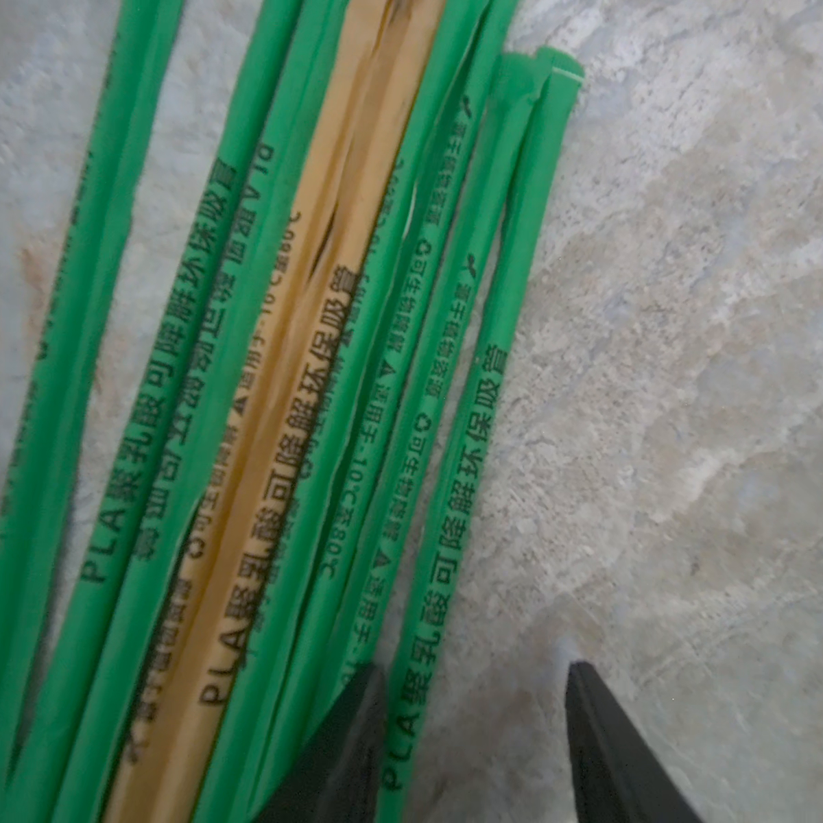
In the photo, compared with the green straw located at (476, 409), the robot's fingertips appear lower.
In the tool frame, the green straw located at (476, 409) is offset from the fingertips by 1 millimetre to the left, 43 millimetres up and 31 millimetres forward.
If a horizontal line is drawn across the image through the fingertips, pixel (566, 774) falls below it.
